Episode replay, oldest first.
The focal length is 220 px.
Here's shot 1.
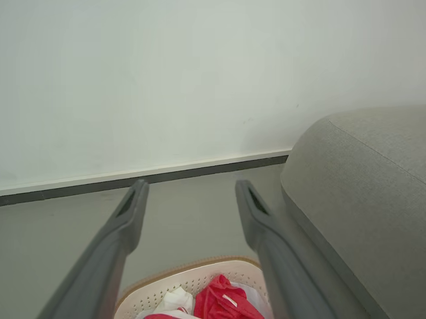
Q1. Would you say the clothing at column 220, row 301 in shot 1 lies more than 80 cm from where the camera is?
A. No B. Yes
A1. A

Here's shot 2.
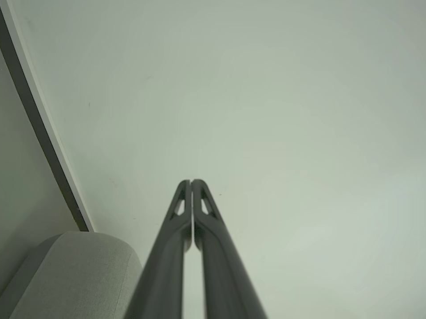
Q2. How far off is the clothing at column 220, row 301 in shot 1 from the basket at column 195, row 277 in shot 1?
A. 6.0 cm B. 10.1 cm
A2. A

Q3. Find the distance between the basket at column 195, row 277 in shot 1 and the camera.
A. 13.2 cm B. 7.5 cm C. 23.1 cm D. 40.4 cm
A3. D

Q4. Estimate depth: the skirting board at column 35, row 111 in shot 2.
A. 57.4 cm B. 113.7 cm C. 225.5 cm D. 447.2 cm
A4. A

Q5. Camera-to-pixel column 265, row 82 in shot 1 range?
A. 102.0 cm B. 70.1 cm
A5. B

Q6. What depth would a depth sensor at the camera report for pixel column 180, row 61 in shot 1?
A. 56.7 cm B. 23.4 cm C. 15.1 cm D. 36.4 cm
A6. A

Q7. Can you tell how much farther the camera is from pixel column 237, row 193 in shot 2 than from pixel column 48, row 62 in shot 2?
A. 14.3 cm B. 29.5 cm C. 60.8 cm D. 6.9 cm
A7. B

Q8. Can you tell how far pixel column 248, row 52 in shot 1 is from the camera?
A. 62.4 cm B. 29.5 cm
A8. A

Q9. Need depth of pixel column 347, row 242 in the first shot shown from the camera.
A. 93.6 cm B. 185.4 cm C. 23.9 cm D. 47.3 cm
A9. D

